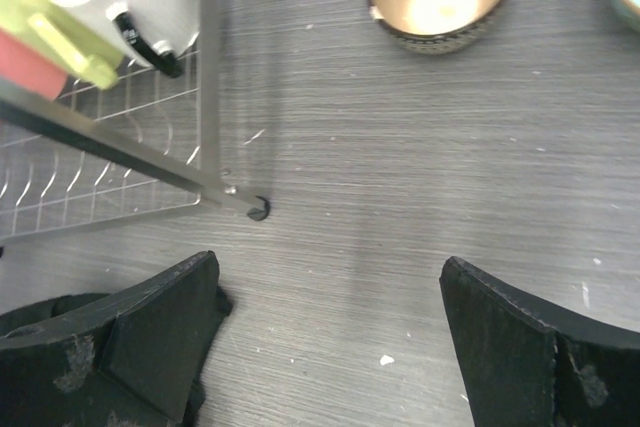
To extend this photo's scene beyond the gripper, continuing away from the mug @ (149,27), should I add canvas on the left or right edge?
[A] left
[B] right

B

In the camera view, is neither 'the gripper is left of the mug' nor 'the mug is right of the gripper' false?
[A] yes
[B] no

B

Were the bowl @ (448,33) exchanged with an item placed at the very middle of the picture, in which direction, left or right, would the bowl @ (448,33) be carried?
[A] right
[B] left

B

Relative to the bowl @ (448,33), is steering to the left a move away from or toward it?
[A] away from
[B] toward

A

